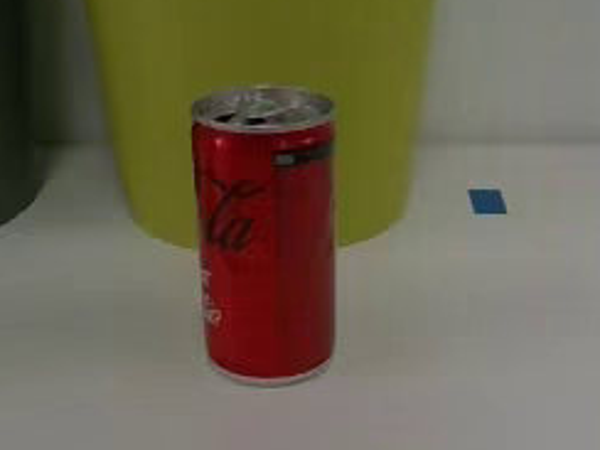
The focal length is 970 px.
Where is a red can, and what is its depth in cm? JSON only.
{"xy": [264, 175], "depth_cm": 33.2}
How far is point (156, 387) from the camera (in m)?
0.376
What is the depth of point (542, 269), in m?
0.474
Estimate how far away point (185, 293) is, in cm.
44.4
